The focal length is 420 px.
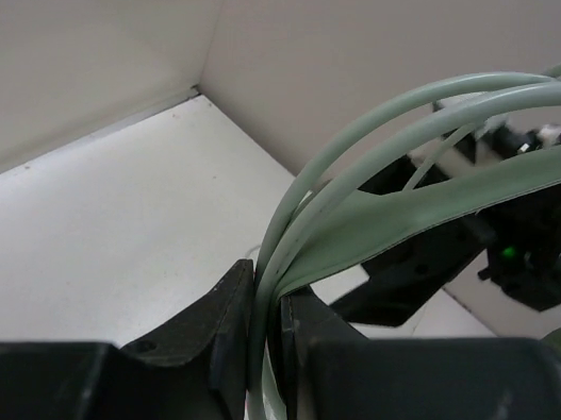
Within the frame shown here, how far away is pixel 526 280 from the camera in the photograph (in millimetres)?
337

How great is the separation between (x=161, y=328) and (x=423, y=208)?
7.6cm

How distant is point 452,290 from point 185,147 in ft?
2.13

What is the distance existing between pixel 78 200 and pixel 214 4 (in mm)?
467

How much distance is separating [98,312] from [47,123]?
0.34 m

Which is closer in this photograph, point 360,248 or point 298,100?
point 360,248

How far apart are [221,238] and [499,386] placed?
75.1 centimetres

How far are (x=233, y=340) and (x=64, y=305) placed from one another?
60.2cm

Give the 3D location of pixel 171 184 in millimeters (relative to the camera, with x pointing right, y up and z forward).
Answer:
(-206, 48, 796)

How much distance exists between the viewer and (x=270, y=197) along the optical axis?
34.52 inches

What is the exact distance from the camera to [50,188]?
27.40 inches

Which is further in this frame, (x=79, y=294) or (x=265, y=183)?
(x=265, y=183)

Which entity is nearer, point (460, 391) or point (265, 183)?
point (460, 391)

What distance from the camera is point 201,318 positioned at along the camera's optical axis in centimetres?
9.2

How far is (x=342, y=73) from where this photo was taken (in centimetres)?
80.2

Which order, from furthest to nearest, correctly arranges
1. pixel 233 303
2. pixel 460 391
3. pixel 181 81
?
pixel 181 81 > pixel 233 303 > pixel 460 391

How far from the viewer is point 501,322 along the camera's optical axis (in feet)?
2.83

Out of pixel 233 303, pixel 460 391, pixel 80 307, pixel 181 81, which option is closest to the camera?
pixel 460 391

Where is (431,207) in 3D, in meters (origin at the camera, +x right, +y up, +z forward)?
(0.042, 0.001, 0.116)

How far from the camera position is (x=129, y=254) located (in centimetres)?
68.2

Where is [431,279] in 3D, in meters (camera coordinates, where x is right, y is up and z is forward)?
(0.101, -0.046, 0.274)

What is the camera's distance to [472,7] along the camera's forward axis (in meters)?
0.63

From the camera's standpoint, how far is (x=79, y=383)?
0.03 meters
